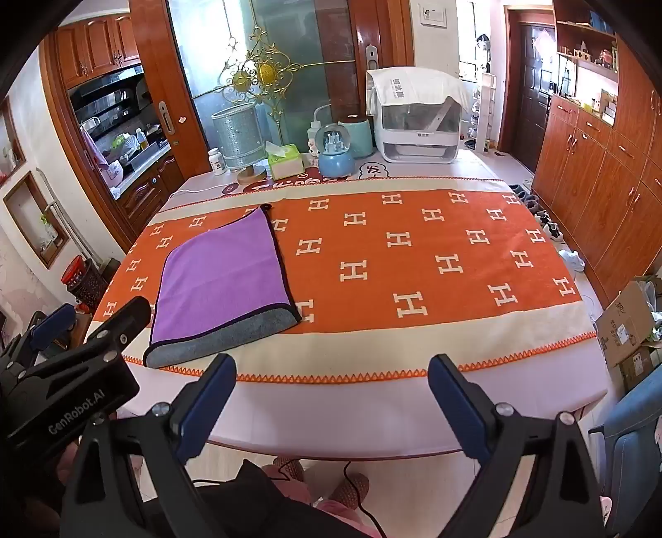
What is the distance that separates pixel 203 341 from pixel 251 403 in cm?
13.3

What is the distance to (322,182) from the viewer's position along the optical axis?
2.155ft

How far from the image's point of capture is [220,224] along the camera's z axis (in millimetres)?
591

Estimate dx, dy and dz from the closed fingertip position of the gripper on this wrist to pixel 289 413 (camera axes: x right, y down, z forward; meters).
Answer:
(-0.058, 0.133, 0.170)

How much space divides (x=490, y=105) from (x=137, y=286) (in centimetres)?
364.0

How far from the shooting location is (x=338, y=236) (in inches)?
19.68

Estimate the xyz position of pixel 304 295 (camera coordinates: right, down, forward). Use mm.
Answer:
(-46, 18, 417)

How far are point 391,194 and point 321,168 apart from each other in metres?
0.221

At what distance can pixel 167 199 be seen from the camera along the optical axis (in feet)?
5.244

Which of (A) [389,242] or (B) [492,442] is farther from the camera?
(A) [389,242]

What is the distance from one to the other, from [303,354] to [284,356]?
28 millimetres

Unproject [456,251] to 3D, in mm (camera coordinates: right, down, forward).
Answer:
(236, -63, 439)

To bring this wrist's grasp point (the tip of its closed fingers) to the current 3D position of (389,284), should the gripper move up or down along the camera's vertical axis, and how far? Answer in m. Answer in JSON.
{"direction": "up", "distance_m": 0.036}

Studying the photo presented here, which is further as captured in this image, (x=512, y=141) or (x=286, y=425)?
(x=512, y=141)

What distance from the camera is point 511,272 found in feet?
1.281

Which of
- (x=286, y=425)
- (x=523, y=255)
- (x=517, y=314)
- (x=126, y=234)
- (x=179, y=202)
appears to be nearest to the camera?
(x=286, y=425)

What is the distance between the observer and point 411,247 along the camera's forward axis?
1.501 ft

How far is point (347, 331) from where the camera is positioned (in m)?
0.367

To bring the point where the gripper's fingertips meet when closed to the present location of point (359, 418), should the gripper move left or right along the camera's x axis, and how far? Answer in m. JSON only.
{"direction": "right", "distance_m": 0.033}

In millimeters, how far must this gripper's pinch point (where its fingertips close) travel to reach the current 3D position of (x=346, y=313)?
257

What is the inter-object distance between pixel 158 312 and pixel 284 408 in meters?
0.332

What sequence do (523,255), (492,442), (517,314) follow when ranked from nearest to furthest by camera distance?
(492,442) → (517,314) → (523,255)

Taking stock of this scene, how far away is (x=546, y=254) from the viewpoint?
40.4cm

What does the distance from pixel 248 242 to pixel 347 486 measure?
2.883ft

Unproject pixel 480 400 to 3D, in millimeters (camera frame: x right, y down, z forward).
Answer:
(57, 45, 78)

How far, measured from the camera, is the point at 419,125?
589mm

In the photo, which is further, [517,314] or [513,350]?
[517,314]
